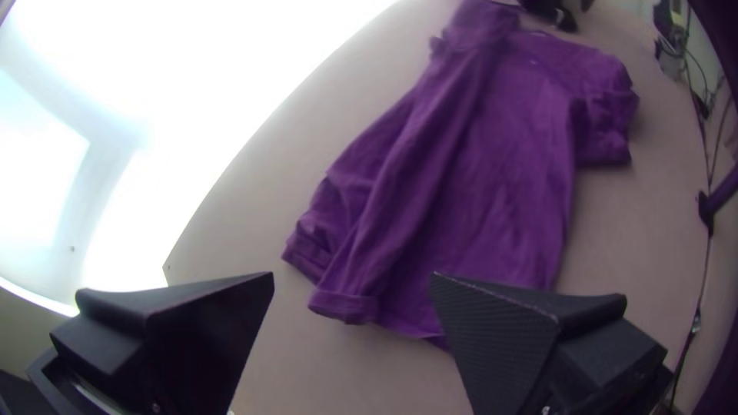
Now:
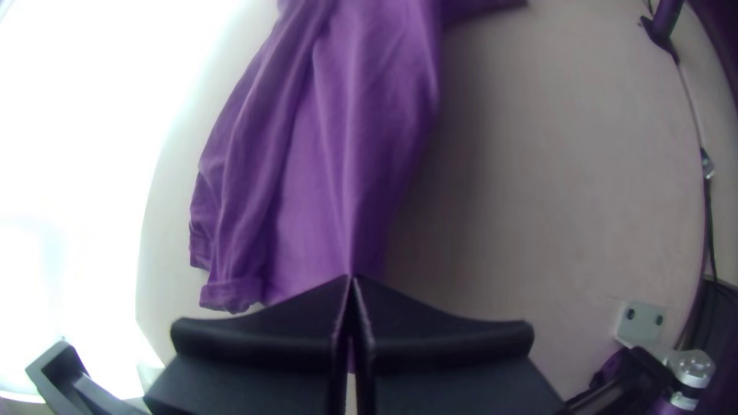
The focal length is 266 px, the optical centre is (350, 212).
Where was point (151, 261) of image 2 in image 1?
[214, 225]
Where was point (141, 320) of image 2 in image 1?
[171, 272]
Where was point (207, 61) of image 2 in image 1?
[341, 63]
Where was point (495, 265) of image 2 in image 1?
hidden
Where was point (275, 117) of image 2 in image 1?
[430, 171]
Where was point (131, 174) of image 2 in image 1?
[214, 128]
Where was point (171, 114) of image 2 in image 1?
[283, 93]
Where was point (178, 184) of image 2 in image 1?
[281, 169]
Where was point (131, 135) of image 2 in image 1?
[229, 92]
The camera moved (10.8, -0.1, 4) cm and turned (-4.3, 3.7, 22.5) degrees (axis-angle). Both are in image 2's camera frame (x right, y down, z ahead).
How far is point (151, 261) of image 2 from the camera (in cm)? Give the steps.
Match in image 1: (214, 225)
Lens distortion: too large to triangulate
Estimated depth ≈ 36.1 cm
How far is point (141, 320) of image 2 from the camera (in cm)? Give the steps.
Match in image 1: (171, 272)
Lens distortion: too large to triangulate
Estimated depth ≈ 37.2 cm
